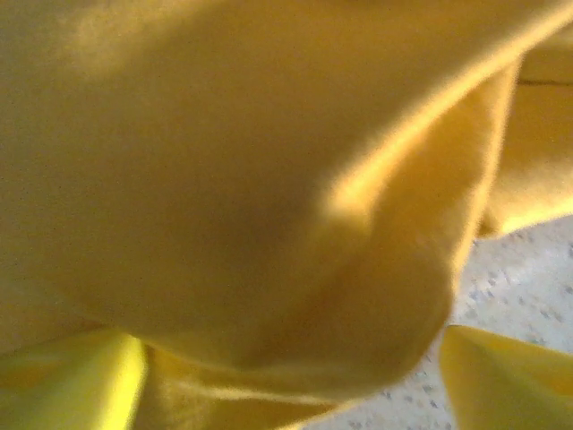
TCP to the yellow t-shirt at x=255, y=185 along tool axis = 0.7 centimetres
